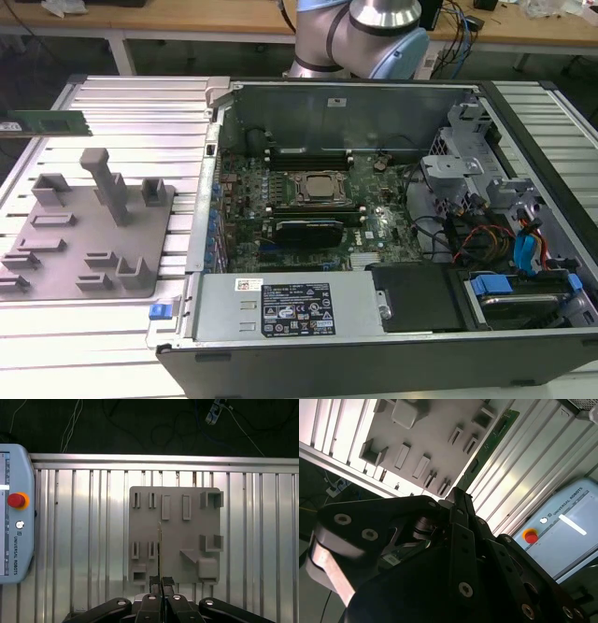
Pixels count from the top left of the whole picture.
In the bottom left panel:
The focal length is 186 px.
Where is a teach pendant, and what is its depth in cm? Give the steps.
Location: (16, 516)
Endpoints: (17, 444), (17, 582)
Size in the image = 582 - 444 = 138 px
Real size ~ 29.2 cm
Distance = focal length * real size / size in the image = 186 * 29.2 / 138 = 39.4 cm
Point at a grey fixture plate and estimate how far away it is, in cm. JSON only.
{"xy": [187, 534], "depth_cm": 41.9}
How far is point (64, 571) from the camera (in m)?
0.418
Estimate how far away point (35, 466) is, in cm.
42.2
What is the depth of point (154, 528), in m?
0.418
